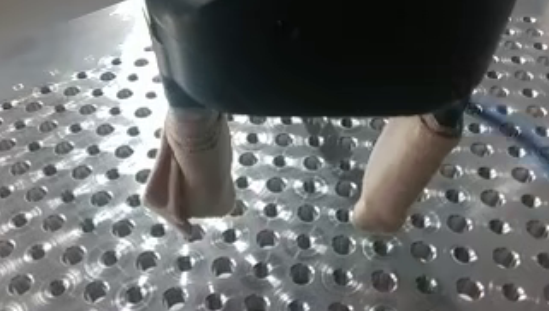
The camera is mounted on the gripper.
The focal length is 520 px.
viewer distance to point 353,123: 24.0 cm.
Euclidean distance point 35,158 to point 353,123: 14.5 cm.
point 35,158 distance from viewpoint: 23.4 cm.
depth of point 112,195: 21.5 cm.
